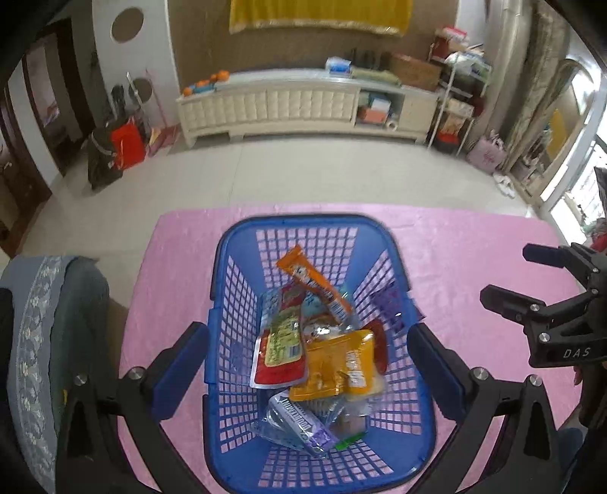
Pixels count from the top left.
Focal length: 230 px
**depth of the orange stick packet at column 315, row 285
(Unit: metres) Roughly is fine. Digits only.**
0.25

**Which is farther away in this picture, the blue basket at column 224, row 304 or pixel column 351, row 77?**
pixel column 351, row 77

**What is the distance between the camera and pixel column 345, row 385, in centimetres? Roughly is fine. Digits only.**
17

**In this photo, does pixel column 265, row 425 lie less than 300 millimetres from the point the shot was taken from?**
Yes.

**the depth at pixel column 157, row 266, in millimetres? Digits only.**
338

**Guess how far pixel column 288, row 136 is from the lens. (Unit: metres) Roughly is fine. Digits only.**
1.37

